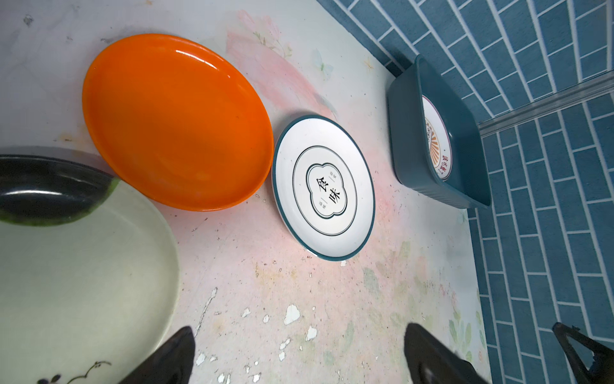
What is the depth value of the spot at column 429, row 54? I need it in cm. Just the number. 47
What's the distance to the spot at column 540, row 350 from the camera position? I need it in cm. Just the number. 53
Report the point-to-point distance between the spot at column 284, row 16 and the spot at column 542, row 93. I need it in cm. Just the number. 70
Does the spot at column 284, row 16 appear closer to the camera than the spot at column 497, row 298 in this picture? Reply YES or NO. YES.
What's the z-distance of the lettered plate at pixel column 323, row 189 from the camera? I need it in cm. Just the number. 30
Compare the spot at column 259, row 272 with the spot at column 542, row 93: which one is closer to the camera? spot at column 259, row 272
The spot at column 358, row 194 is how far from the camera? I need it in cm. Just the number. 33
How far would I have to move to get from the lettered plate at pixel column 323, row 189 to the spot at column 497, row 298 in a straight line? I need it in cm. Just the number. 67
